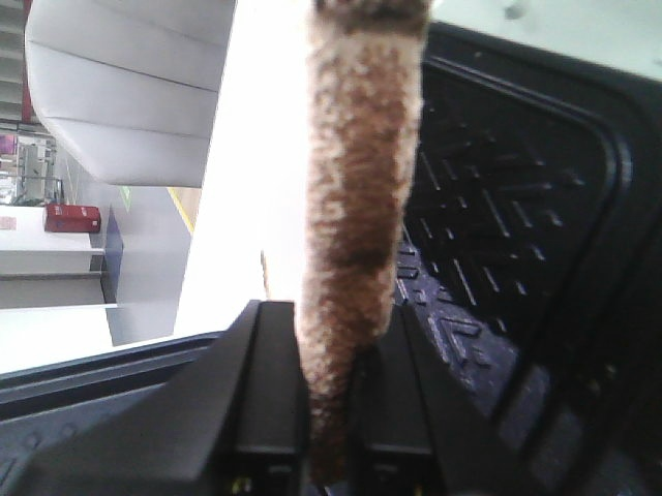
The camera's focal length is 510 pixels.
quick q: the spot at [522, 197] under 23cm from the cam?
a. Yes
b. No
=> a
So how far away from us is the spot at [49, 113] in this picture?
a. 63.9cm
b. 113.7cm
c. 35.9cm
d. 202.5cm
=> b
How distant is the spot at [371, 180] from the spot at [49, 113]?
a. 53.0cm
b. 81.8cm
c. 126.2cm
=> c
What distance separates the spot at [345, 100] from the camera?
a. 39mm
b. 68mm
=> b
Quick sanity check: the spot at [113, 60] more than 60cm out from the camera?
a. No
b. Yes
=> b
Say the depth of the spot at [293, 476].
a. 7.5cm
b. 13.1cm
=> a
